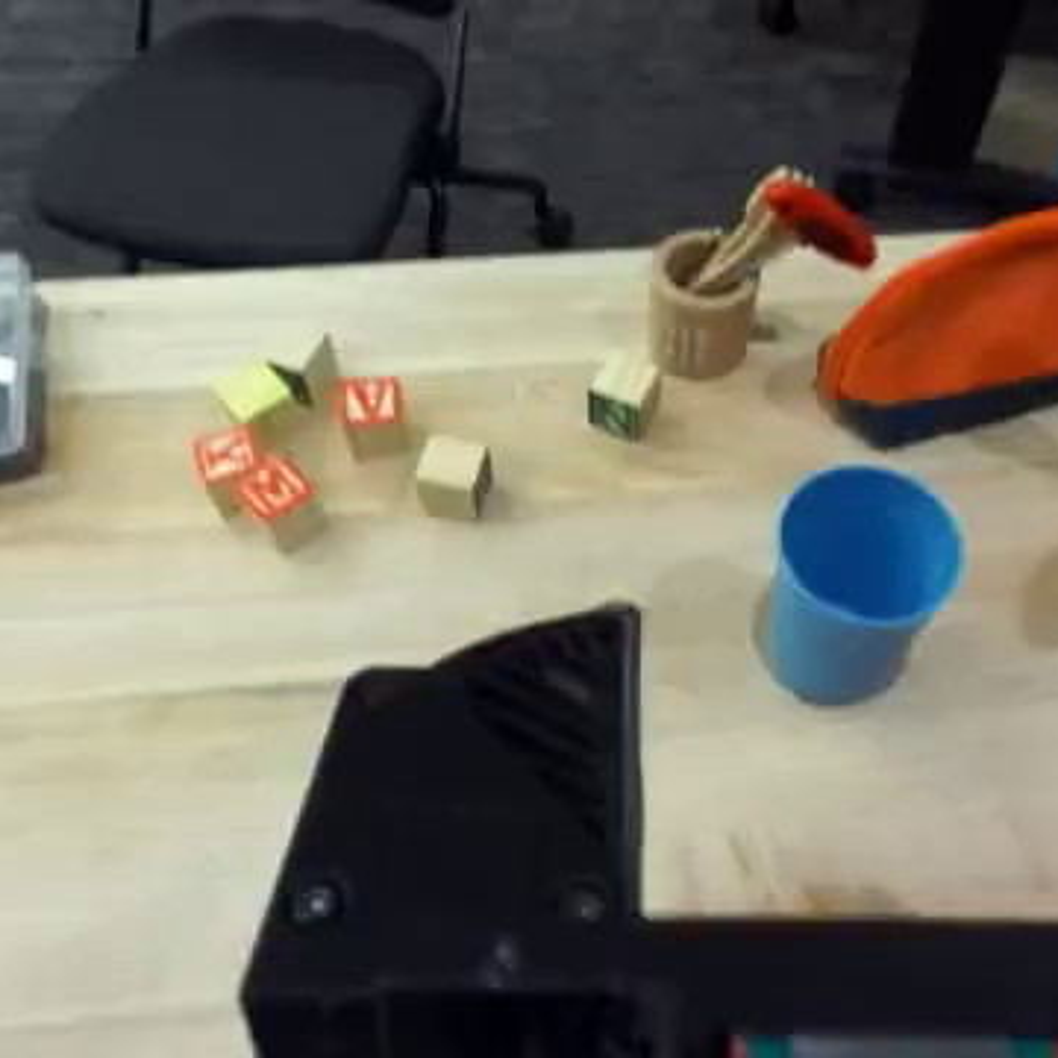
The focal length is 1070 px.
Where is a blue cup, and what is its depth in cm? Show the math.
Location: (856, 583)
Edges: (839, 703), (885, 470)
Apparent span = √((885 − 839)² + (703 − 470)²) = 237 px
True span ≈ 11.1 cm
Depth = focal length × true span / apparent span = 1070 × 11.1 / 237 = 50.1 cm
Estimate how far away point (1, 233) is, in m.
1.866
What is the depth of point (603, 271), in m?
0.652
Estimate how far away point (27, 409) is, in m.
0.553
